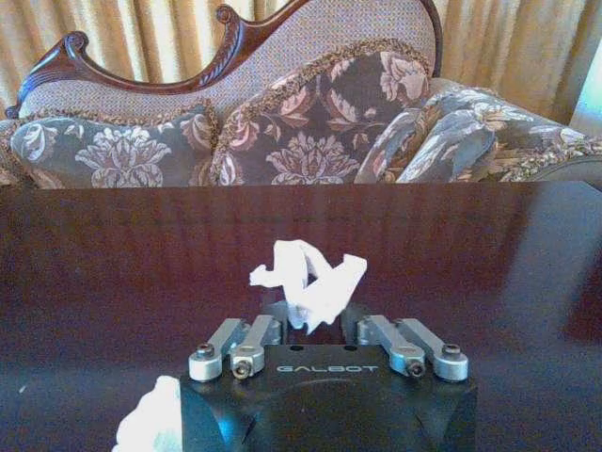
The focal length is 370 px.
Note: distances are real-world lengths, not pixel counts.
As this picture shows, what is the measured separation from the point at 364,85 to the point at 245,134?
0.418m

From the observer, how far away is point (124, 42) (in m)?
1.794

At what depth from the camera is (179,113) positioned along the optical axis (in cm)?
128.9

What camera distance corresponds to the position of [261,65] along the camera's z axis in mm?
1365

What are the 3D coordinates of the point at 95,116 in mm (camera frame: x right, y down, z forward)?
(-705, -392, 1277)

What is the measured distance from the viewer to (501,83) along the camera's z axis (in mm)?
1954

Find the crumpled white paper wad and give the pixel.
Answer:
(309,280)

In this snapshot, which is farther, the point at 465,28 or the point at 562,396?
the point at 465,28

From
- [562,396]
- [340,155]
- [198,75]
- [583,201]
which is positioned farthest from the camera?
[198,75]

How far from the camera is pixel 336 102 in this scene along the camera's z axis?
119.6 centimetres

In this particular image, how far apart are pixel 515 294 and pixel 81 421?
254mm

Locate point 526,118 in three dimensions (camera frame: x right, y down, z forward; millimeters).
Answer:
(557, -268, 888)

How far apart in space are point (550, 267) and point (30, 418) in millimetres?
322

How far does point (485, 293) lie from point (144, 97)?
147.4 cm

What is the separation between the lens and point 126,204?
34.9 centimetres

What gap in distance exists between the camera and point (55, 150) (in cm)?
121.9

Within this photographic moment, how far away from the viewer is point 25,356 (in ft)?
0.647

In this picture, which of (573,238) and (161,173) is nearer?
(573,238)
